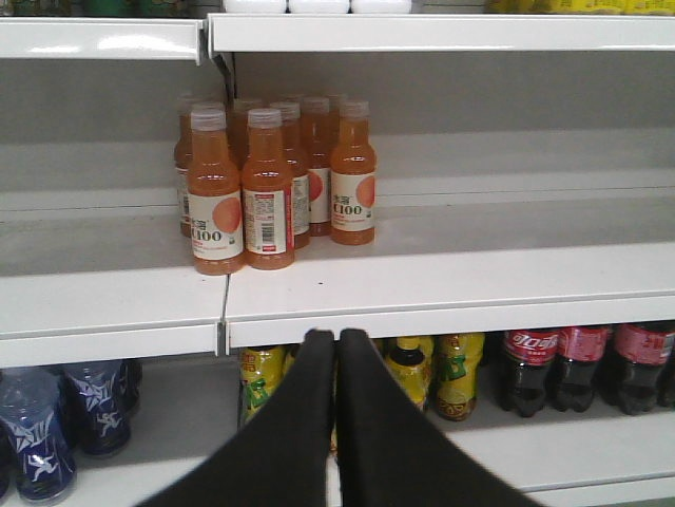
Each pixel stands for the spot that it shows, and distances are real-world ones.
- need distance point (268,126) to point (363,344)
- roughly 54 centimeters
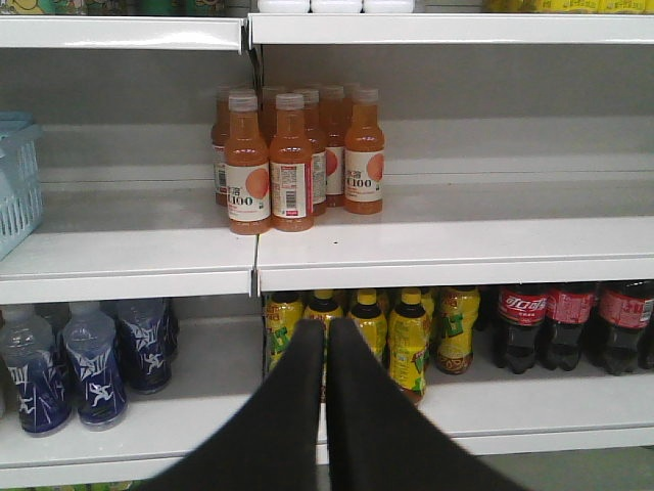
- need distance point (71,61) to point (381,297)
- roughly 65 centimeters
